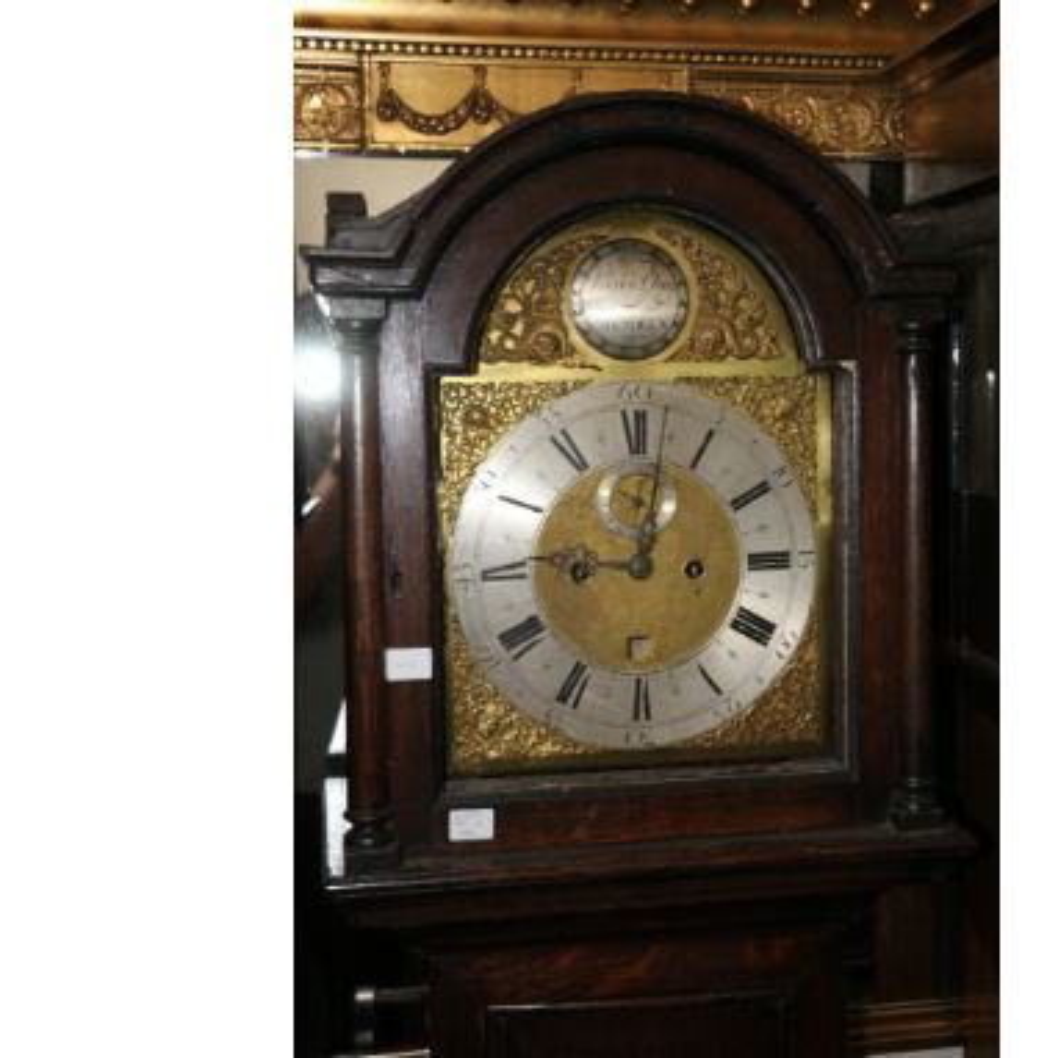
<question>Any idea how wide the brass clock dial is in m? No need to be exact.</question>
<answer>Around 0.3 metres</answer>
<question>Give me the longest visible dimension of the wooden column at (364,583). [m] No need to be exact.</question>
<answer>Around 0.4 metres</answer>
